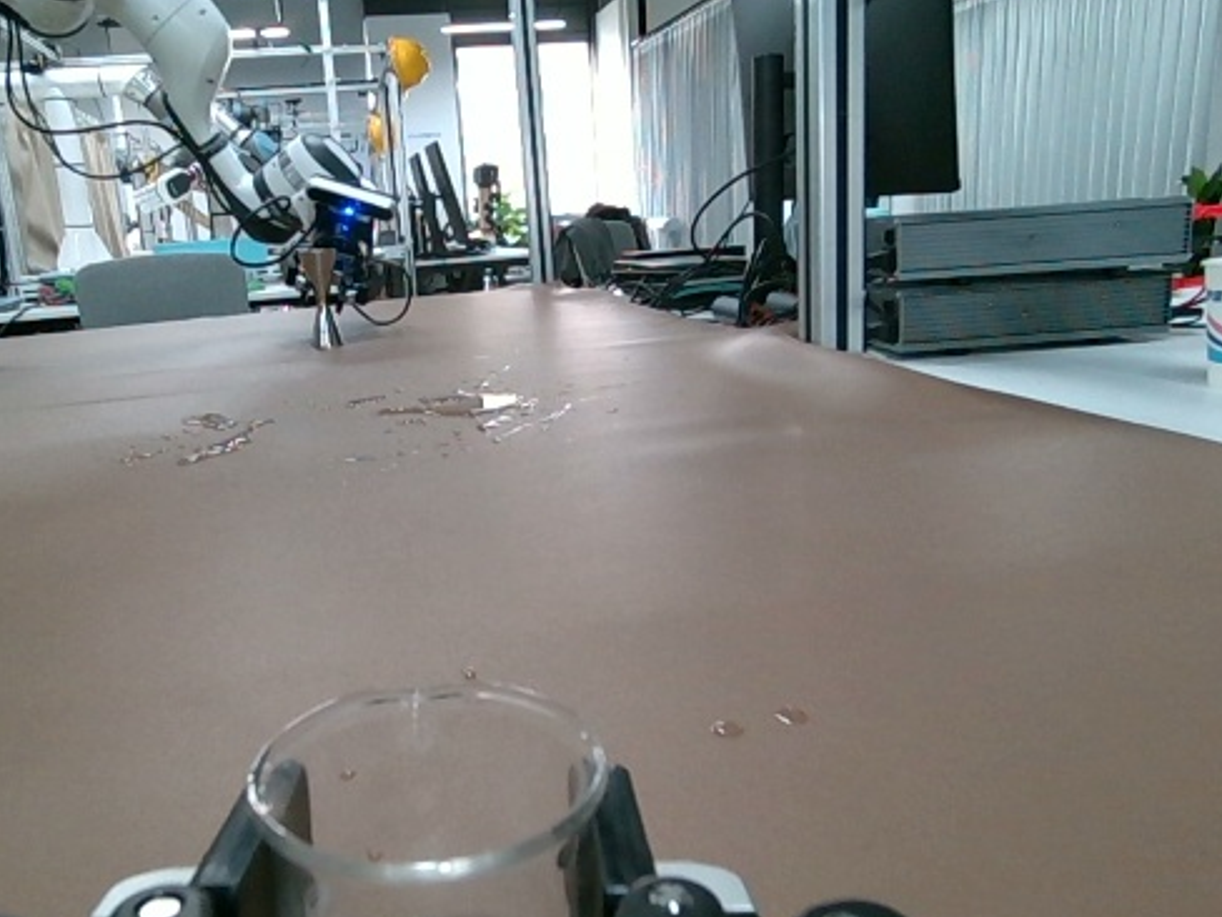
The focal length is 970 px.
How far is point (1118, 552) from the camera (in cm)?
35.1
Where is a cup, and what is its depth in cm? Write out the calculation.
Pixel: (436, 885)
Edges: (279, 869), (589, 869)
Size in pixels = 589 - 279 = 310 px
True size ≈ 4.2 cm
Depth = focal length * true size / size in pixels = 970 * 4.2 / 310 = 13.1 cm
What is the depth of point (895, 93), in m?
1.129
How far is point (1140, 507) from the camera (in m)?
0.397
